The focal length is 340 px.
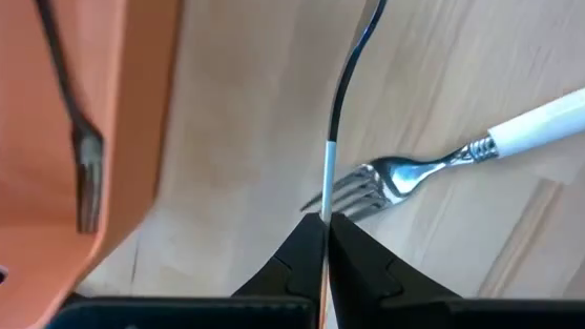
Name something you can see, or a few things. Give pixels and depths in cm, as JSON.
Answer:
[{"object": "dark fork", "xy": [75, 137], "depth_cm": 19.6}]

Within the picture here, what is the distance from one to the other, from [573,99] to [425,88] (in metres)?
0.055

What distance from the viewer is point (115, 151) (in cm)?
13.0

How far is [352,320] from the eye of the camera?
0.242ft

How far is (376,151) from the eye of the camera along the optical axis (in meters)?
0.160

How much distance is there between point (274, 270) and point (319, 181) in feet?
0.346

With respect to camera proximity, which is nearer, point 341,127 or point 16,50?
point 341,127

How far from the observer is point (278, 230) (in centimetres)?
18.3

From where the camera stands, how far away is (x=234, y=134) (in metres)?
0.176

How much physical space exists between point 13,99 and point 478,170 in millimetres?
257

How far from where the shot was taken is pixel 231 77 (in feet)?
0.554

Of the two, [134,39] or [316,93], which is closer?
[134,39]

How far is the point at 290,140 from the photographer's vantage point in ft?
0.555

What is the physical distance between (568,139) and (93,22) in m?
0.230

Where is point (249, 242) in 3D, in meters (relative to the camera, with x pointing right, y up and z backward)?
(-0.024, -0.044, -0.190)

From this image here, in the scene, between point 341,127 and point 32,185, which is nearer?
point 341,127

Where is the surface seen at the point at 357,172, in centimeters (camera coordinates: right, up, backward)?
(3.1, -0.4, -16.4)

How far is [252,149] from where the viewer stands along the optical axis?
0.576 feet
